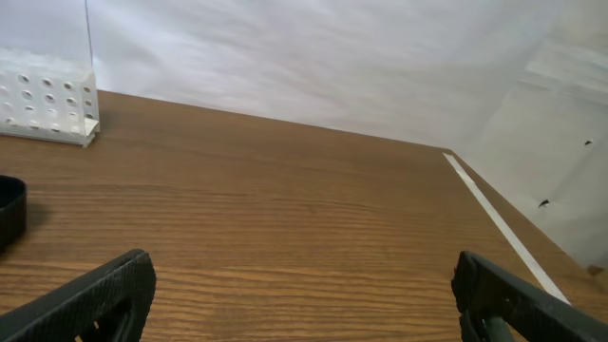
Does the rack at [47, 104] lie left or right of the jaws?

Left.

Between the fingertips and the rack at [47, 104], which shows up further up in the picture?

The rack at [47, 104].

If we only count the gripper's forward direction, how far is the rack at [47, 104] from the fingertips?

Approximately 28.8 centimeters.

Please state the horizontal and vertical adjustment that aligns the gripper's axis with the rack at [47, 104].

31.2 centimeters left, 2.9 centimeters down.

